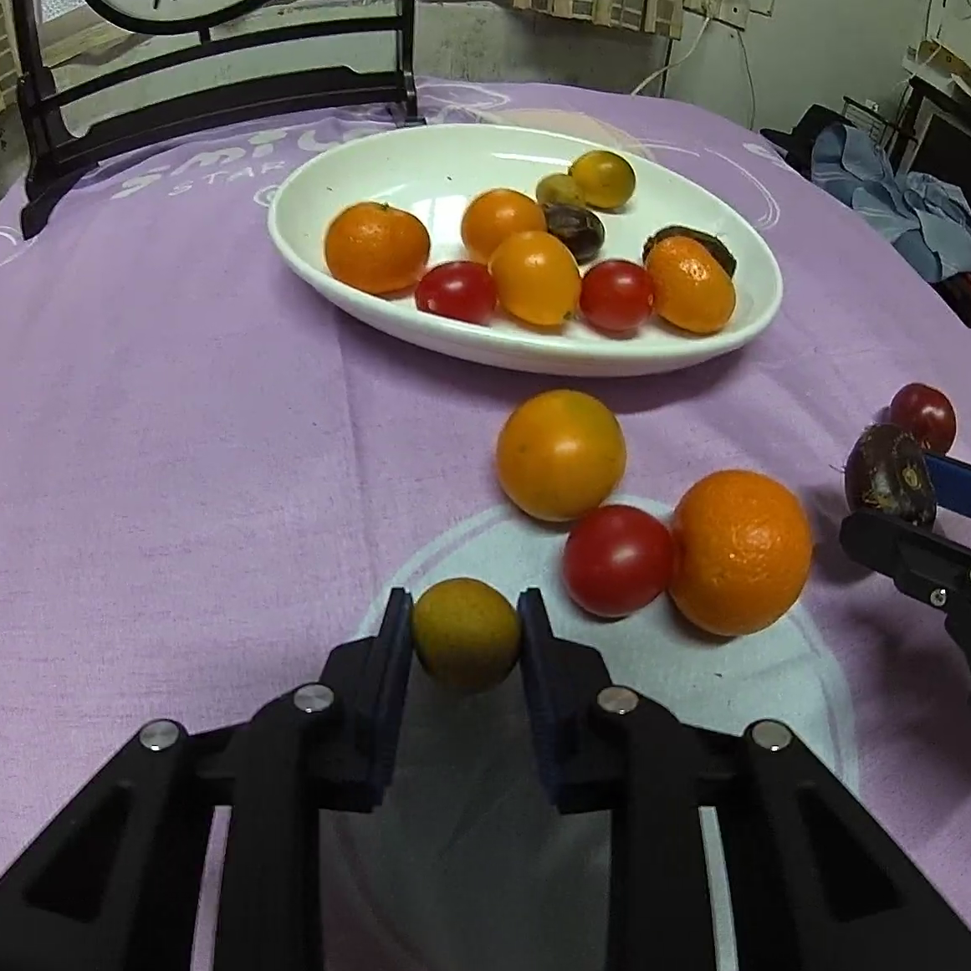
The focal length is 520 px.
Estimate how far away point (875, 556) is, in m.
0.115
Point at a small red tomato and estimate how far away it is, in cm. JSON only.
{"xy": [618, 549], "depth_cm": 12.5}
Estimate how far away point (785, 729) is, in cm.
6.2
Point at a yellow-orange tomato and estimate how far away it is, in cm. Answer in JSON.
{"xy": [562, 444], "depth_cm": 13.4}
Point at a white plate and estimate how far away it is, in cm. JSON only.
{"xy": [422, 169], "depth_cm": 28.9}
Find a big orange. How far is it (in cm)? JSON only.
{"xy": [738, 527], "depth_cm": 11.4}
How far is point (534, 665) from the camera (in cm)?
9.2
